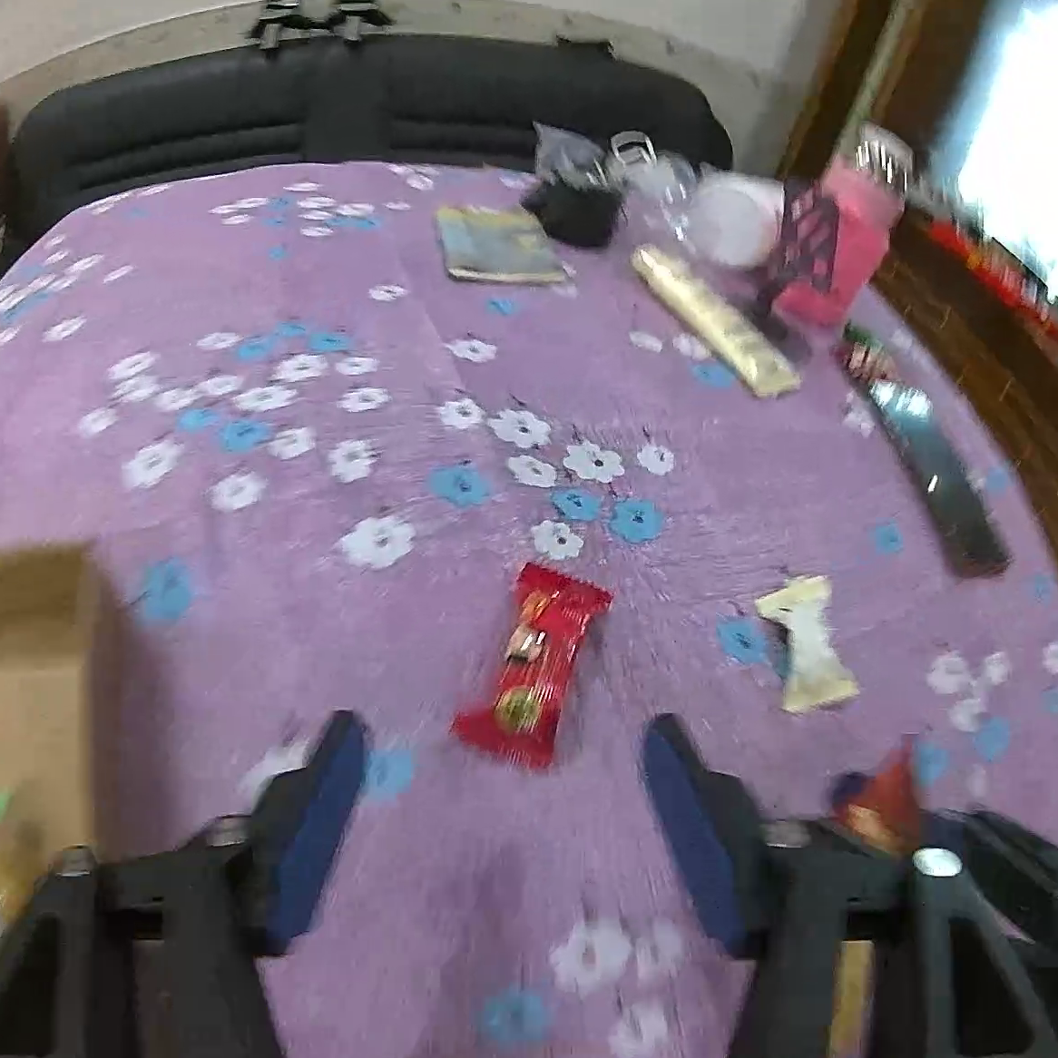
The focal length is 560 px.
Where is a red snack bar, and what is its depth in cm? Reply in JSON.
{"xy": [536, 673], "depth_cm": 17.6}
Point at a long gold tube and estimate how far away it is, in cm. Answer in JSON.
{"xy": [718, 324], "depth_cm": 31.9}
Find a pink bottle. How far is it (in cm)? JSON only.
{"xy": [840, 251], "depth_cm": 31.4}
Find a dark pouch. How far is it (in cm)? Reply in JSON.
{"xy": [577, 210], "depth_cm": 35.4}
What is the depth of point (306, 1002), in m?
0.12
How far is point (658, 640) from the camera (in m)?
0.21
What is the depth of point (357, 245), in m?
0.33
